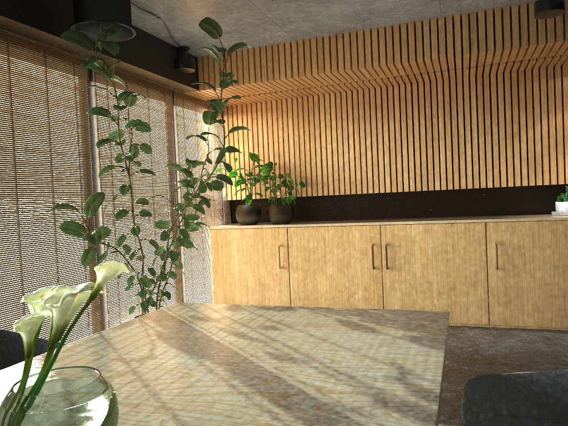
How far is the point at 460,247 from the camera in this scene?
19.1 ft

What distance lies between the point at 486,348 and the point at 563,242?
5.05 feet

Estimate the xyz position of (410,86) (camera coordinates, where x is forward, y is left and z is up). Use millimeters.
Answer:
(6532, -1676, 1676)

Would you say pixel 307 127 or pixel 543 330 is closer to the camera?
pixel 543 330

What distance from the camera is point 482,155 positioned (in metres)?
6.26

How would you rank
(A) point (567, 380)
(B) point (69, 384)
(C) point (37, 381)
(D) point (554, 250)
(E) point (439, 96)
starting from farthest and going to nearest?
(E) point (439, 96) > (D) point (554, 250) > (A) point (567, 380) > (B) point (69, 384) > (C) point (37, 381)

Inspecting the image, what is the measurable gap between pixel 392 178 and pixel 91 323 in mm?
4139

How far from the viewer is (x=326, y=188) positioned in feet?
22.9

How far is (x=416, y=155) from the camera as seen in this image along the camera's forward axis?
654cm

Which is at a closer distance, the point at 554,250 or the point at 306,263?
the point at 554,250

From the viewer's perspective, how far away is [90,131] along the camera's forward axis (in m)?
4.81

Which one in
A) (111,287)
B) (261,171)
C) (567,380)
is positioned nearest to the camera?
(567,380)

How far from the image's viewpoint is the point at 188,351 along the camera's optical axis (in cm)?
228

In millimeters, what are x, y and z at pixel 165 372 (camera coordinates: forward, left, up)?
(2010, 486, -652)

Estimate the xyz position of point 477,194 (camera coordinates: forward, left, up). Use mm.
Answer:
(6487, -2557, 245)

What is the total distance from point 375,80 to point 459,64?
3.58ft

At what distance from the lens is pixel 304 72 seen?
5873 mm

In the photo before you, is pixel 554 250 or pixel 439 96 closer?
pixel 554 250

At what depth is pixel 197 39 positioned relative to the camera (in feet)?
18.6

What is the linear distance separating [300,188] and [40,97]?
377cm

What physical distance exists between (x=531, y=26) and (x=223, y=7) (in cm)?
311

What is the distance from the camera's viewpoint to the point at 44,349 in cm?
284

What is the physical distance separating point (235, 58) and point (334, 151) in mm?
1867
